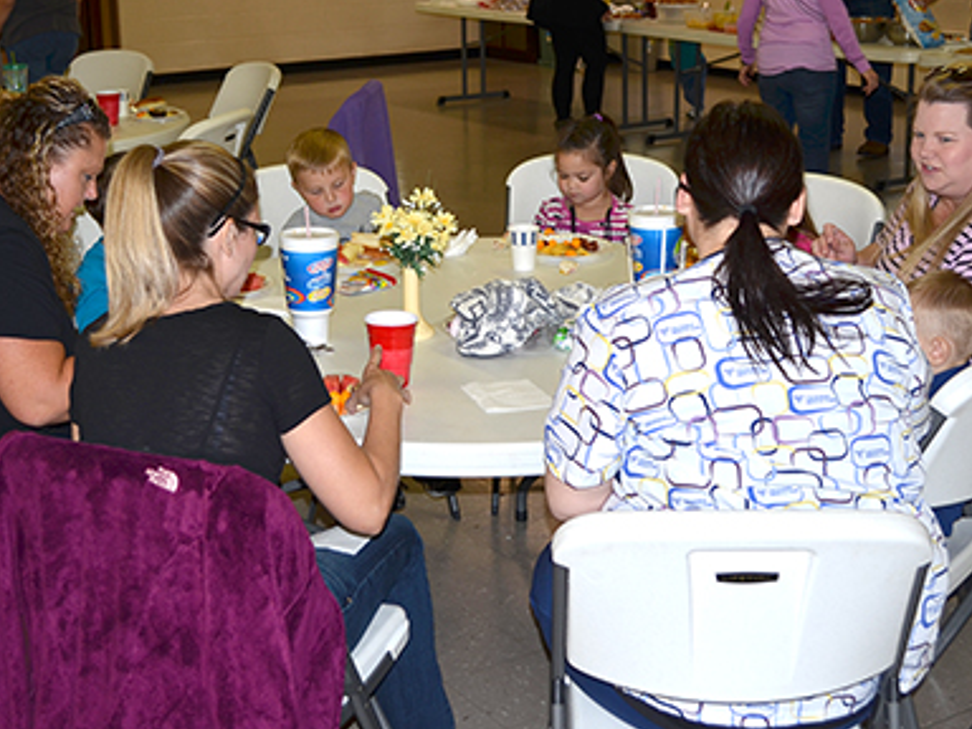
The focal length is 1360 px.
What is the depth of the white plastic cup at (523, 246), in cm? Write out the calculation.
Endpoints: (523, 223), (523, 275)
Physical size ≈ 11.3 cm
Apparent size = 275 - 223 = 52 px
Distance from the camera = focal length * physical size / apparent size = 1360 * 11.3 / 52 = 295.5 cm
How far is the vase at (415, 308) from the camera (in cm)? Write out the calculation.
Endpoints: (404, 267), (425, 341)
Physical size ≈ 14.3 cm
Apparent size = sqrt((425 - 404)^2 + (341 - 267)^2) = 77 px
Distance from the camera = focal length * physical size / apparent size = 1360 * 14.3 / 77 = 252.6 cm
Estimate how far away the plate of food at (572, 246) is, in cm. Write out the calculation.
Endpoints: (536, 243), (599, 249)
Physical size ≈ 14.5 cm
Apparent size = sqrt((599 - 536)^2 + (249 - 243)^2) = 63 px
Distance from the camera = focal length * physical size / apparent size = 1360 * 14.5 / 63 = 313.0 cm
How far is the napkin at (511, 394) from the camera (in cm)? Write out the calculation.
Endpoints: (468, 398), (547, 394)
Physical size ≈ 12.9 cm
Apparent size = sqrt((547 - 468)^2 + (398 - 394)^2) = 79 px
Distance from the camera = focal length * physical size / apparent size = 1360 * 12.9 / 79 = 222.1 cm
